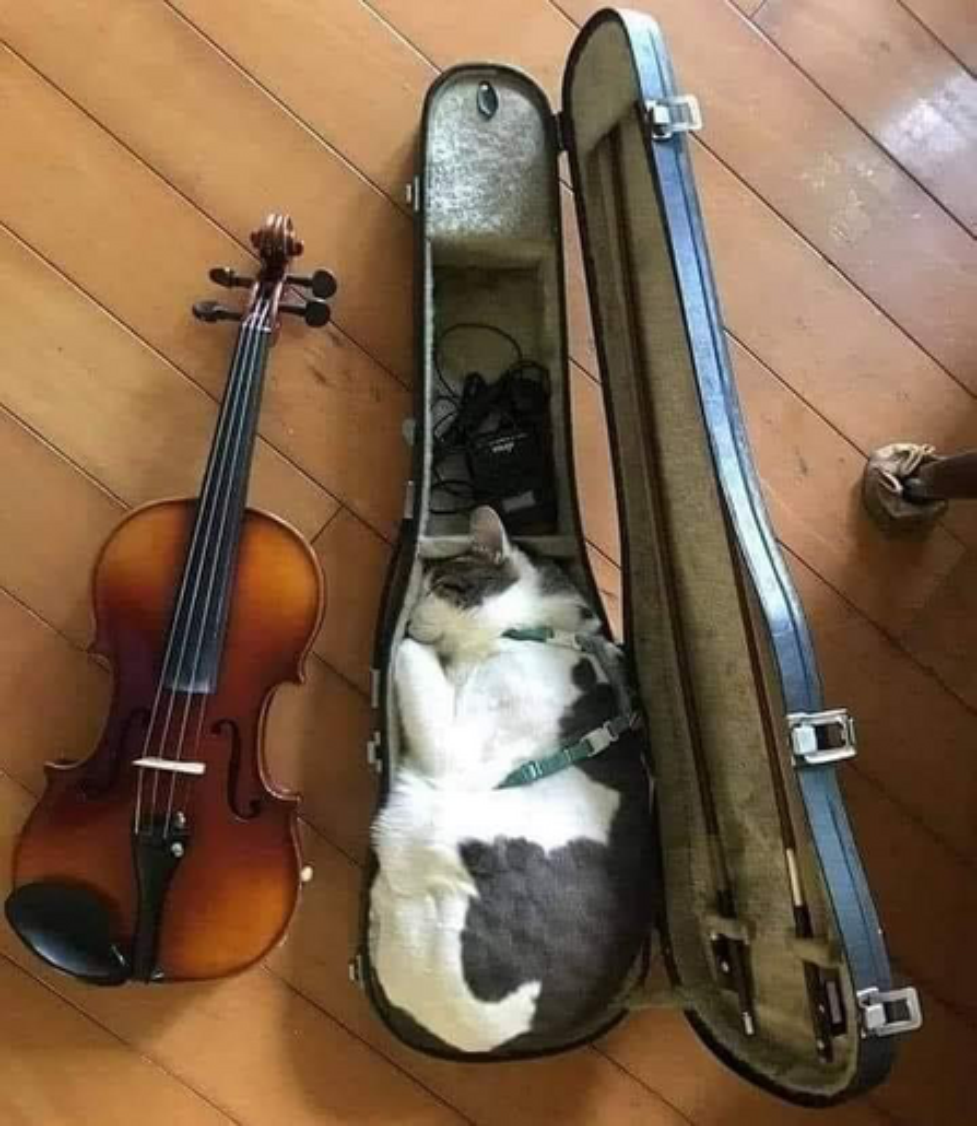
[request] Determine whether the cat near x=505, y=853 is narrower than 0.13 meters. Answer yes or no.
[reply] no
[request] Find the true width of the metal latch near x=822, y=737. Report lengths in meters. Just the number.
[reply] 0.03
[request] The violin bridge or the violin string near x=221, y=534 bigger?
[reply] violin string
